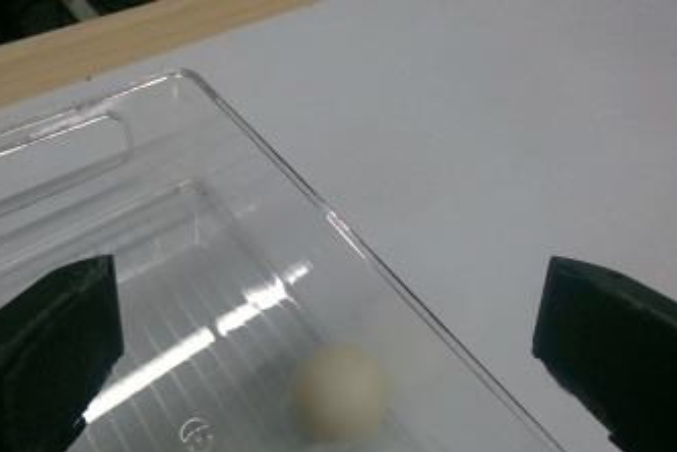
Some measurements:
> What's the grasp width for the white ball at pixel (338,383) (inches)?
I'd say 1.8 in.
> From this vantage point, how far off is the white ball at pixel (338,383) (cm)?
The camera is 21.0 cm from the white ball at pixel (338,383).
